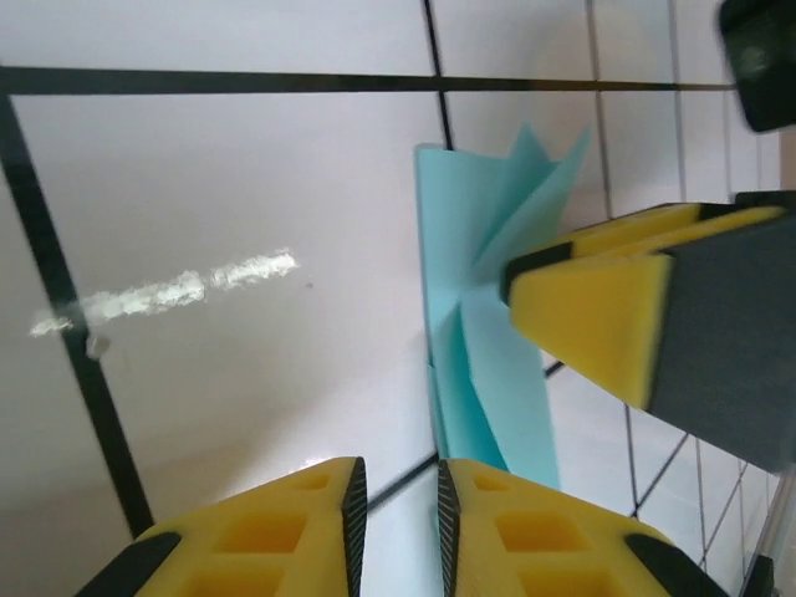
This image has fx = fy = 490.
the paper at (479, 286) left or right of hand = Right
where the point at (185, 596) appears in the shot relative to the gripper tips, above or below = Below
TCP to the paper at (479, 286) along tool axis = 2.6 inches
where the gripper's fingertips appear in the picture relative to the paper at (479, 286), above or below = Below
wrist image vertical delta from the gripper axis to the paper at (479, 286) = Up by 0.4 inches
